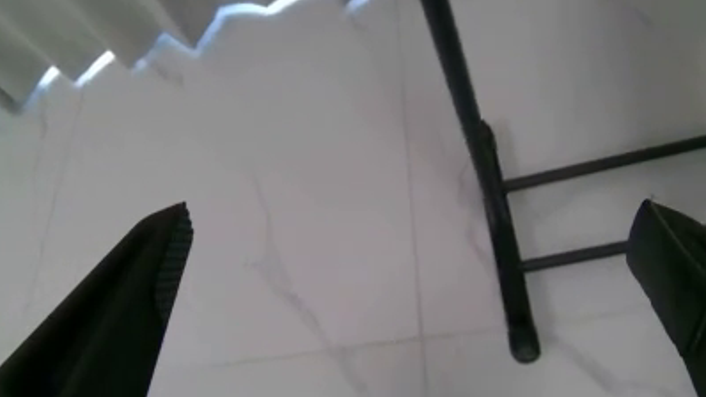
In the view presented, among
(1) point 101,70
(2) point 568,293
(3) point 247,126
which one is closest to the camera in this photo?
(2) point 568,293

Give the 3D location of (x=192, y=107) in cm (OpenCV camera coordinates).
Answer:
(-35.0, -19.9, 128.2)

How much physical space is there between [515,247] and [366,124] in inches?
15.24

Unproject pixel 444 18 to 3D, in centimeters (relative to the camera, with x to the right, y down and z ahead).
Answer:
(8.2, -15.9, 52.0)

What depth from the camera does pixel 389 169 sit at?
1.03m

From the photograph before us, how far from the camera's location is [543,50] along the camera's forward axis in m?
1.05

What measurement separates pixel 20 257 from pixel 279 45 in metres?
0.72

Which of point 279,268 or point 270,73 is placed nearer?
point 279,268

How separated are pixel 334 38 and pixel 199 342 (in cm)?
68.4

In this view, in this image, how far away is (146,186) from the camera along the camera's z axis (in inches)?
47.54

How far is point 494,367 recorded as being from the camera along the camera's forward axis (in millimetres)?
805

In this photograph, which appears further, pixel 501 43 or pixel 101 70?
pixel 101 70

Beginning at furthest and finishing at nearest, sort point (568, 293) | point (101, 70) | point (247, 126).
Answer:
point (101, 70) → point (247, 126) → point (568, 293)

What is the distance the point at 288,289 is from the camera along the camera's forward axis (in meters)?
0.98

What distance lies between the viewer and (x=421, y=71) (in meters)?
1.12

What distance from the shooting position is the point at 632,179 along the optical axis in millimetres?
873

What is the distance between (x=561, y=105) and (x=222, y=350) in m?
0.71

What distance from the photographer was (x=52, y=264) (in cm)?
119.0

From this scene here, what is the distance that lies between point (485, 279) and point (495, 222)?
0.304ft

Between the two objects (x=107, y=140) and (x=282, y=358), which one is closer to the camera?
(x=282, y=358)

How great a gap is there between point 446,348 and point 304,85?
2.055 ft

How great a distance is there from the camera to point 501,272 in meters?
0.84

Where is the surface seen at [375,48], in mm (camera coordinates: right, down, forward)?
(46, -304, 1194)
